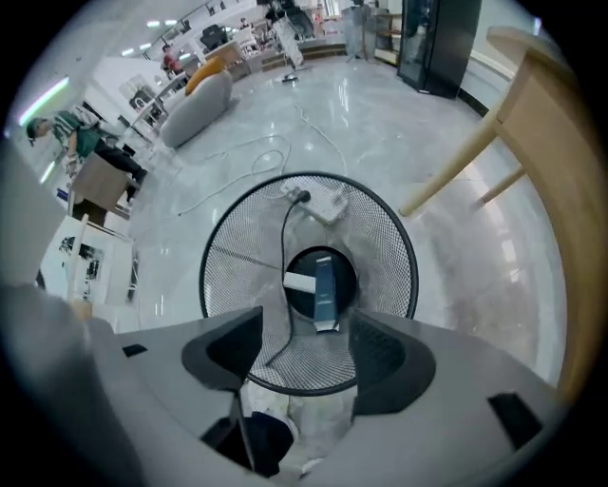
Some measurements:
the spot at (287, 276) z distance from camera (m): 0.377
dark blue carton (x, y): (325, 290)
